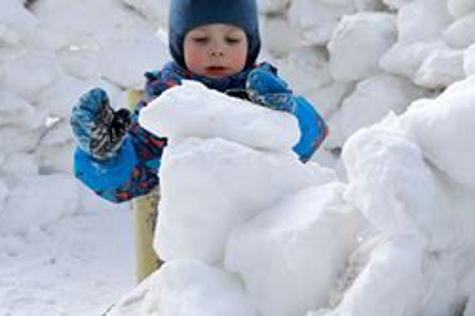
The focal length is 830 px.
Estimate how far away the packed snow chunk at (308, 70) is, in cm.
496.9
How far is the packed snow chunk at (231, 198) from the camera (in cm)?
154.0
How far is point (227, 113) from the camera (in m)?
1.609
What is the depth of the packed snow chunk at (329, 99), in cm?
487.9
